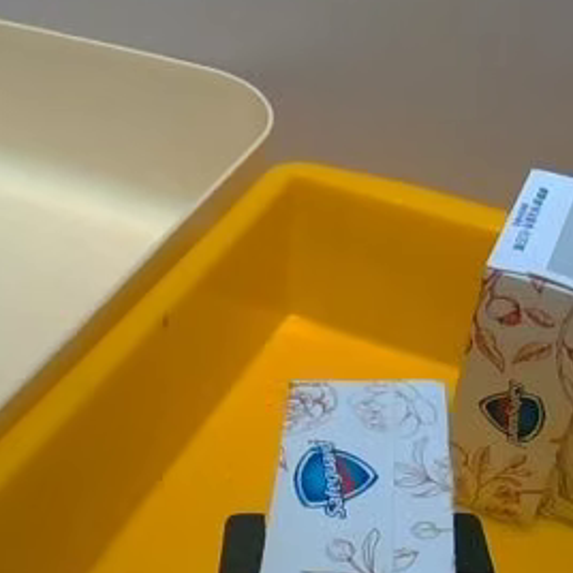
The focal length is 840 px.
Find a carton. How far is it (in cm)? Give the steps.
Position in the image: (358, 561)
Edge pixels: (266, 551), (454, 551)
Size in pixels = 454 - 266 = 188 px
Actual size ≈ 3.4 cm
Depth = focal length · actual size / size in pixels = 840 · 3.4 / 188 = 15.2 cm
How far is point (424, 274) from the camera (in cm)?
32.2
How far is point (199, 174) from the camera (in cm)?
39.4
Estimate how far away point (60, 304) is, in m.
0.369
